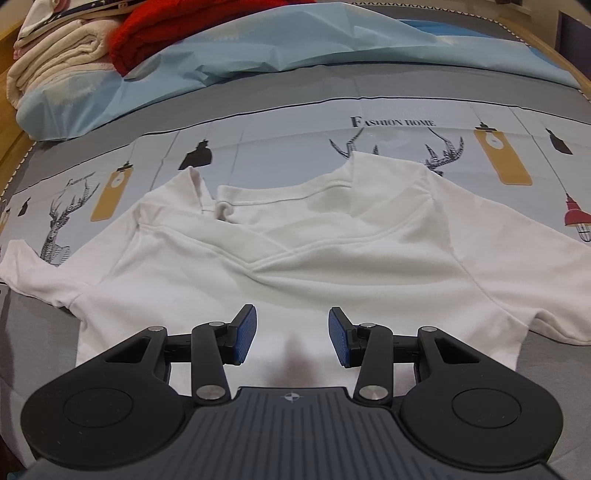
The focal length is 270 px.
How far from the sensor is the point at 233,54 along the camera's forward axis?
48.7 cm

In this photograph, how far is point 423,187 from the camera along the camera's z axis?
27.0 centimetres

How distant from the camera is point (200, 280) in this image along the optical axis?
276mm

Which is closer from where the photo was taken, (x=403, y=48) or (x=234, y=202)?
(x=234, y=202)

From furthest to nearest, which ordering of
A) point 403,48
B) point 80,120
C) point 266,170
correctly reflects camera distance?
1. point 80,120
2. point 403,48
3. point 266,170

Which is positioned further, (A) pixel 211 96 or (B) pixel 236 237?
(A) pixel 211 96

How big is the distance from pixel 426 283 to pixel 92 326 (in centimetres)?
37.7

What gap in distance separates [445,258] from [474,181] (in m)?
0.125

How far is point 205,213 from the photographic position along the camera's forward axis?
1.079 ft

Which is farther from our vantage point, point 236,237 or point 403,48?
point 403,48

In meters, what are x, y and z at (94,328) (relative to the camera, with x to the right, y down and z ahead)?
(-0.242, 0.099, 0.267)

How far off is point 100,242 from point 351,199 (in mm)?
347

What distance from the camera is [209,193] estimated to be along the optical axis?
346mm

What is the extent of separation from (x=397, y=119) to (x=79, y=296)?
494 mm

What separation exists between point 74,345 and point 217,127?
0.402 m

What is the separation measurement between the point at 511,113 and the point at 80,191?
835 mm

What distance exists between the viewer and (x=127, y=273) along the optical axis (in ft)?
0.997

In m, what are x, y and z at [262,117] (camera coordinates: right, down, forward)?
(-0.049, -0.212, 0.413)

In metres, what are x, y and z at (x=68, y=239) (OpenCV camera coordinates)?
(-0.396, -0.016, 0.372)

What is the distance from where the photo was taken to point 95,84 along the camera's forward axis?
54.1cm

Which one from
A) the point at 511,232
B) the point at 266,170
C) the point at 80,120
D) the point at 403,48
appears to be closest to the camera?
the point at 511,232

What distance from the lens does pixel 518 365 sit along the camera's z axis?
172 mm

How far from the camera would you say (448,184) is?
0.925ft
